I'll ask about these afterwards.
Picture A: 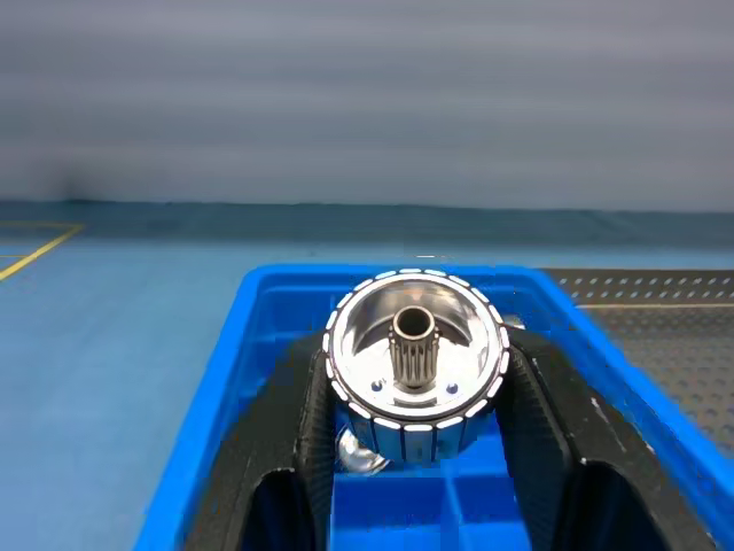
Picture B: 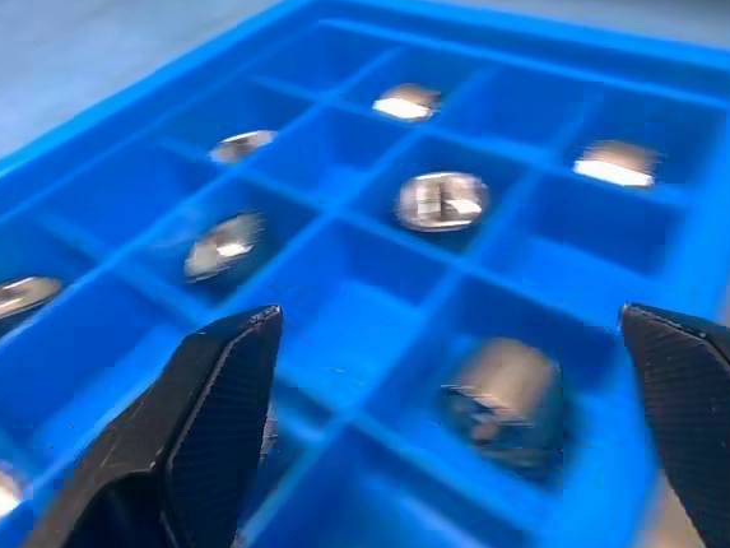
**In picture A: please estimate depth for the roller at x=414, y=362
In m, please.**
0.077

